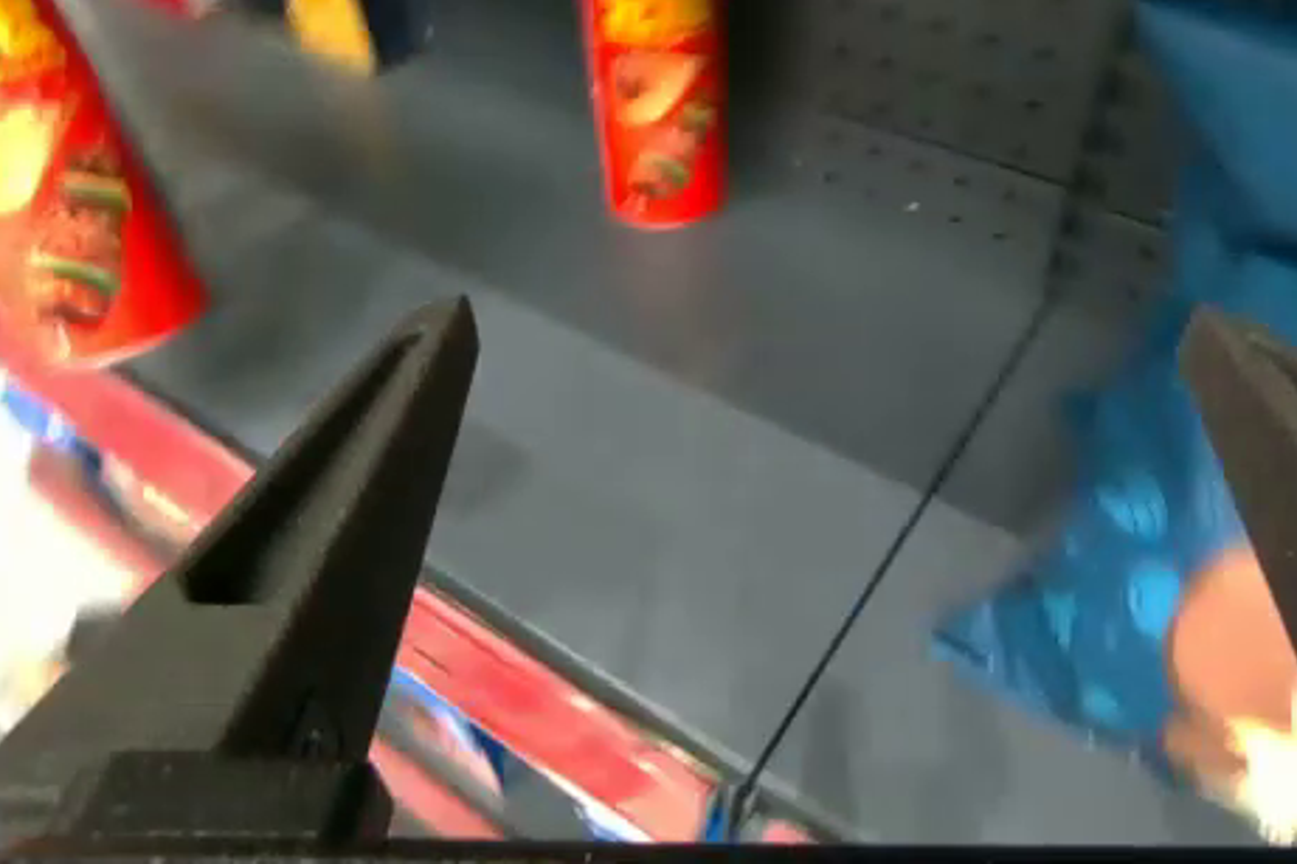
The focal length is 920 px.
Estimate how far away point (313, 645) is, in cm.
7.7
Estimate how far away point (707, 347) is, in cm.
41.6
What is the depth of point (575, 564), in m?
0.35
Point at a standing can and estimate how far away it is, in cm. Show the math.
Position in the image: (648, 35)
Endpoints: (586, 41), (724, 39)
Span in the image = √((724 - 586)² + (41 - 39)²) = 138 px
Actual span ≈ 6.5 cm
Distance from the camera = focal length · actual span / span in the image = 920 · 6.5 / 138 = 43.3 cm
